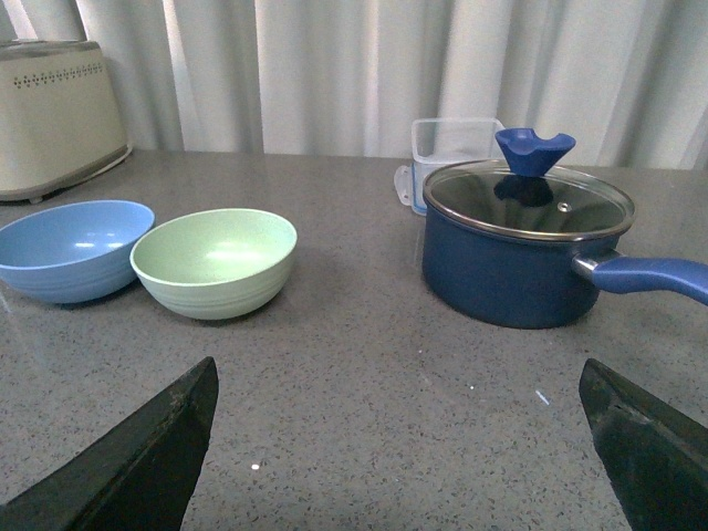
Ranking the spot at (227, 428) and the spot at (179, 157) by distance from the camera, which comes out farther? the spot at (179, 157)
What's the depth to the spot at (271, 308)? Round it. about 39 cm
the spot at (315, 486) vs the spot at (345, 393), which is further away the spot at (345, 393)
